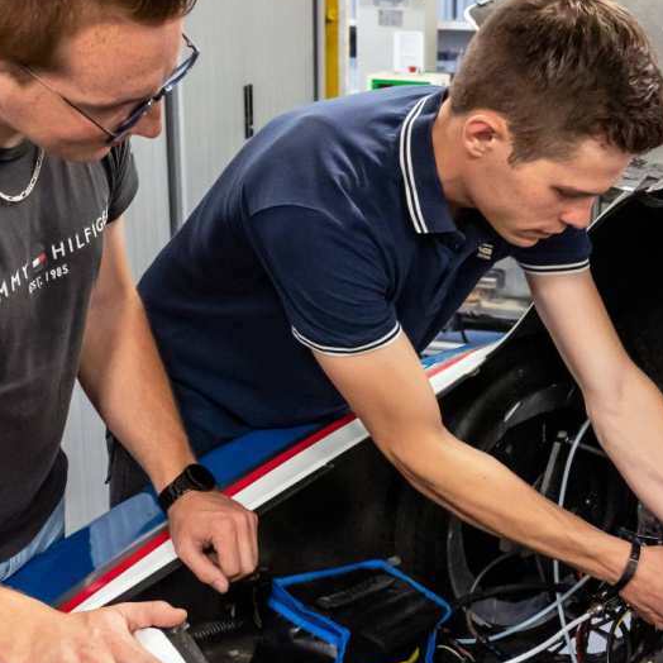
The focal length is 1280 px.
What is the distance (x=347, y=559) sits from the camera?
212 centimetres

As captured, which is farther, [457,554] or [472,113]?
[457,554]

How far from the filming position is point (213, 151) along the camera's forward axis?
400 cm

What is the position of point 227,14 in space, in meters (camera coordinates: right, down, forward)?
(-0.32, -0.96, 3.94)

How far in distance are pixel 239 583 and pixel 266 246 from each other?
1.57 ft

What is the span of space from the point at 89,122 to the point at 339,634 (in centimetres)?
76

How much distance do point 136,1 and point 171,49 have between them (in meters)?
0.08

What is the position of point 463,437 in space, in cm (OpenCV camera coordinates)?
(23, 18, 218)

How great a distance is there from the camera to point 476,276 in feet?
6.79

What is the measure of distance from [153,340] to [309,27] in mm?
2653

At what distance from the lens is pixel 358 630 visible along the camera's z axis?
1746 mm

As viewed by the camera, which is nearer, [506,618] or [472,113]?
[472,113]

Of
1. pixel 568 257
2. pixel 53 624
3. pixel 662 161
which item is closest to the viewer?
pixel 53 624

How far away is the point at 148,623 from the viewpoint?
1.35 m

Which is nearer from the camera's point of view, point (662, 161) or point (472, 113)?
point (472, 113)

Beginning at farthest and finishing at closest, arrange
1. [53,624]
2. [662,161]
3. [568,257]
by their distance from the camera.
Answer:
1. [662,161]
2. [568,257]
3. [53,624]

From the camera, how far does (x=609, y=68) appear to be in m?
1.65

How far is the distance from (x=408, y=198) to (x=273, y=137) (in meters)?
0.23

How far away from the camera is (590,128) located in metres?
1.65

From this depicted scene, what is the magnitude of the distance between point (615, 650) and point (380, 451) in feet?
1.59

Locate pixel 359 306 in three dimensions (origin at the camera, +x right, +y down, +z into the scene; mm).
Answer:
(39, -33, 1739)

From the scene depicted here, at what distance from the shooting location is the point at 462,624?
210cm

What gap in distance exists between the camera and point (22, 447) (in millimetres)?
1743
